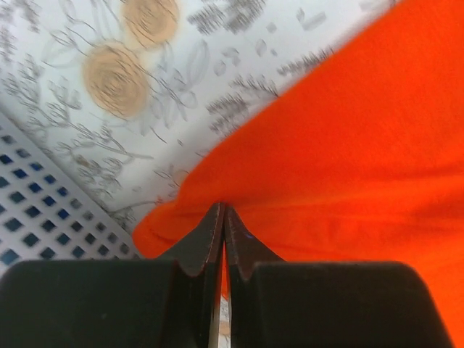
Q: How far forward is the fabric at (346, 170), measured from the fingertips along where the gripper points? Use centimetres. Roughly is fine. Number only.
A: 1
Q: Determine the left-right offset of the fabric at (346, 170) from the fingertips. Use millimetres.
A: right by 60
